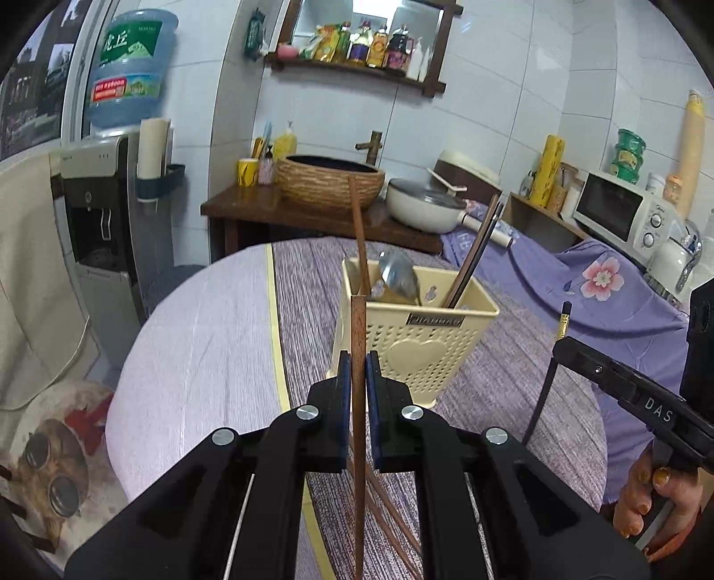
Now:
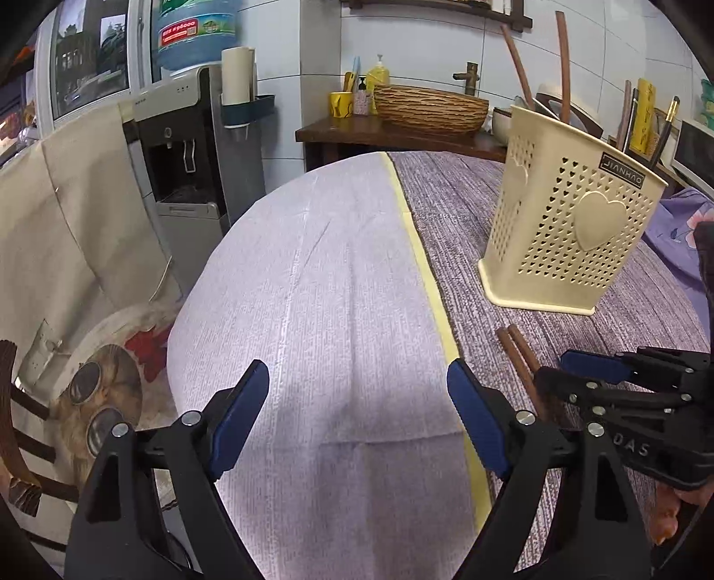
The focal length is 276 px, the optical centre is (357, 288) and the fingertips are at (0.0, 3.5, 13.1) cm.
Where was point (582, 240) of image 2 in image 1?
[399, 369]
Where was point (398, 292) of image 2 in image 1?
[259, 405]
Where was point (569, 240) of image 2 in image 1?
[386, 370]
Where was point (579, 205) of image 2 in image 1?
[389, 351]
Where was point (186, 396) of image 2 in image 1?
[126, 475]
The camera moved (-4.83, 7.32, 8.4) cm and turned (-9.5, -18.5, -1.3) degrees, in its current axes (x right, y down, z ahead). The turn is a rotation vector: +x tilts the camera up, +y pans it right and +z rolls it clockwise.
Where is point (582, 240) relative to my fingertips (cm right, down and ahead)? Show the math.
Match in image 1: (399, 369)
Lens distortion: too large to triangulate
Depth by eye ~ 15.0 cm
Right of the camera ~ 16.6 cm
Down from the camera ~ -3.5 cm
From the fingertips = (right, down, depth) - fingertips = (16.6, -3.5, 15.0) - (0.0, 3.5, 13.1) = (16.6, -7.0, 1.9) cm
Would the fingertips close on that exact spot? no
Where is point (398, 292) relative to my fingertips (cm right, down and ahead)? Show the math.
Match in image 1: (259, 405)
Lens distortion: too large to triangulate
Depth by eye ~ 21.7 cm
Right of the camera = (x - centre x) * depth / focal length = (398 - 357) * 21.7 / 276 = 3.2 cm
Down from the camera = (y - centre y) * depth / focal length = (292 - 288) * 21.7 / 276 = 0.3 cm
From the fingertips = (right, down, depth) - fingertips = (3.2, 0.3, 21.7) - (0.0, 3.5, 13.1) = (3.2, -3.2, 8.6) cm
Would the fingertips close on that exact spot? no
